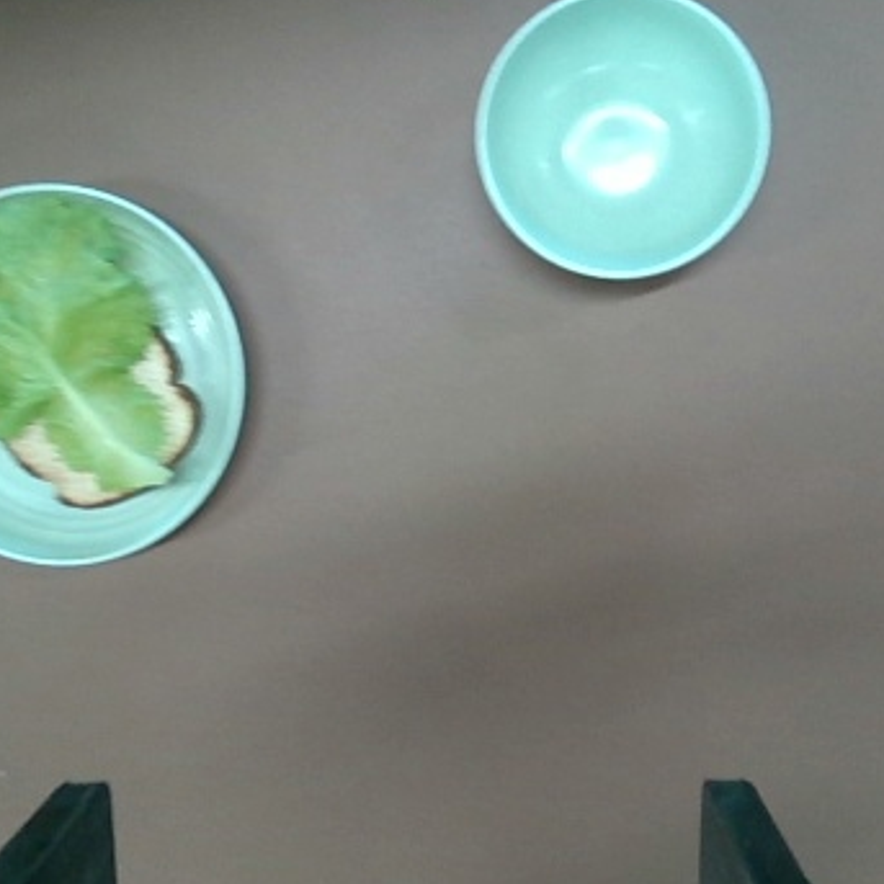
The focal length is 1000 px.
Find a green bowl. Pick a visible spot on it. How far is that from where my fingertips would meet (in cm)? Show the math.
Where the fingertips would meet: pixel (409, 803), depth ≈ 16.4 cm
Green bowl: pixel (622, 117), depth ≈ 50.4 cm
Ahead = object depth - fingertip depth = 50.4 - 16.4 = 34.0 cm
Right of the fingertips ≈ 8.6 cm
Down from the fingertips ≈ -21.8 cm
Straight-line distance = √(ahead² + right² + down²) = √(34.0² + 8.6² + (-21.8)²) = 41.3 cm
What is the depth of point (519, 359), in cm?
53.1
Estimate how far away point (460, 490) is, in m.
0.54
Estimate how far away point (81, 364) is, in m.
0.51
